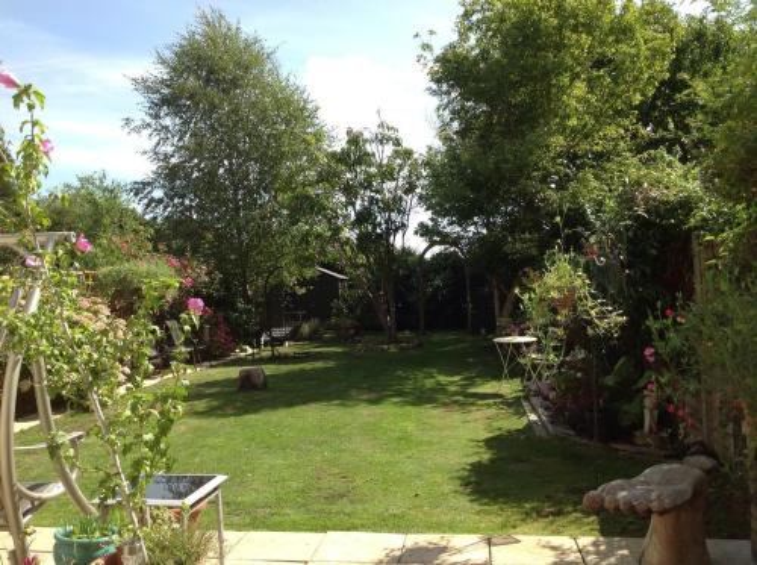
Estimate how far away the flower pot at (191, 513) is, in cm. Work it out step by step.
Edge pixels: (168, 509), (207, 503)
Actual span ≈ 19.7 cm
Apparent span = sqrt((207 - 168)^2 + (509 - 503)^2) = 39 px
Focal length ≈ 680 px
Distance = focal length * actual span / apparent span = 680 * 19.7 / 39 = 343.5 cm
